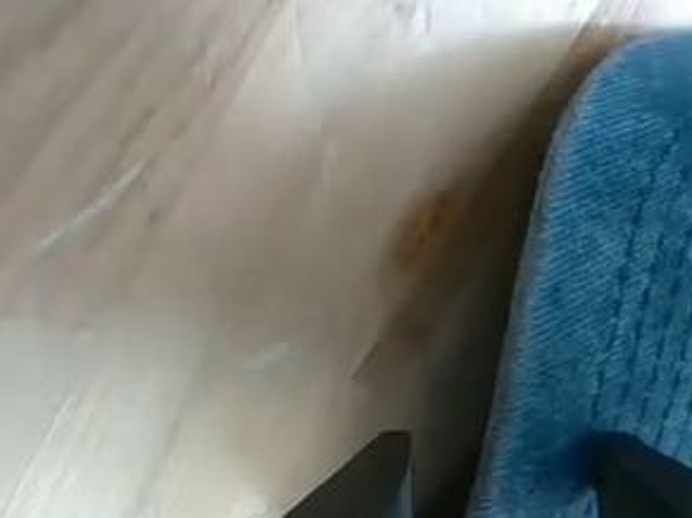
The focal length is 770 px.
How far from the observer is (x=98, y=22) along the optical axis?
76mm

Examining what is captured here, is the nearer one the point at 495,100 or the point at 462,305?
the point at 495,100

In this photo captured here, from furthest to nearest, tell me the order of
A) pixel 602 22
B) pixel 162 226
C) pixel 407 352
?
pixel 407 352 > pixel 602 22 > pixel 162 226

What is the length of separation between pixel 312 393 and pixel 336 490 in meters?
0.045

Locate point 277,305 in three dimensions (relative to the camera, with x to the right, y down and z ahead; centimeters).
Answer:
(-1.0, 0.7, 11.2)

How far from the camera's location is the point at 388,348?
0.432 feet

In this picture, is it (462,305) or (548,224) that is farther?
(462,305)

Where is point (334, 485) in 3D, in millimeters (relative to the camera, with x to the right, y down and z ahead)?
(-1, 25, 84)

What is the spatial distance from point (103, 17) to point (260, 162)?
0.084ft

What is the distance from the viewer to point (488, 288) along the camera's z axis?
136mm

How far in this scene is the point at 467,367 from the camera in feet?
0.482

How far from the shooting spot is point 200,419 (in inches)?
4.58

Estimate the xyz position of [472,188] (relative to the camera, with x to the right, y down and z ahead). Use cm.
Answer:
(2.0, -1.1, 11.9)

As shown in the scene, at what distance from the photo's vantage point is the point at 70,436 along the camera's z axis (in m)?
0.103

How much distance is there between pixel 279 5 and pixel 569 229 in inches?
1.88

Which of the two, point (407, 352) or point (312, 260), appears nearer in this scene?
point (312, 260)

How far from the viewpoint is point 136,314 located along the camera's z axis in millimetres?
98

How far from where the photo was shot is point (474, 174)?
0.117m

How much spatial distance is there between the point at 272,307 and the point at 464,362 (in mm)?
49

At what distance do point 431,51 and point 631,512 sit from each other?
0.202 ft

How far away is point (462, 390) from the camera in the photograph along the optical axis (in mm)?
149

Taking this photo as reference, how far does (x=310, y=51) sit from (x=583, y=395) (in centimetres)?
6.0

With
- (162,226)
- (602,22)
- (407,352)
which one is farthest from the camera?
(407,352)
